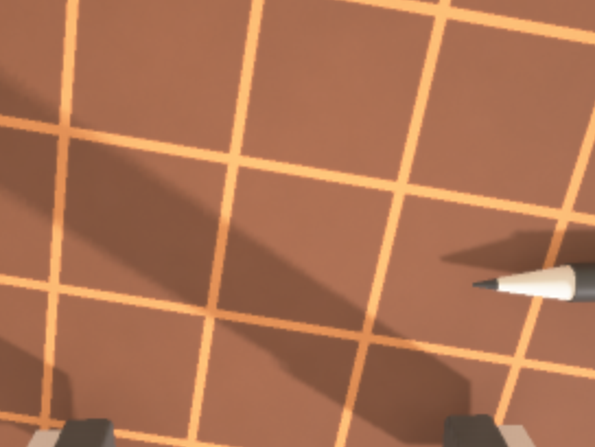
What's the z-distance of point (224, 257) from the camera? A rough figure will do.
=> 5 in
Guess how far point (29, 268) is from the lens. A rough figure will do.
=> 5 in
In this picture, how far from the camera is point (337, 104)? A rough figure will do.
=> 5 in
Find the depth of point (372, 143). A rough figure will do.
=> 5 in
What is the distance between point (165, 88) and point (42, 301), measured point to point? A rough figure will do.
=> 2 in
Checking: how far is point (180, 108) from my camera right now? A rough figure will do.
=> 5 in
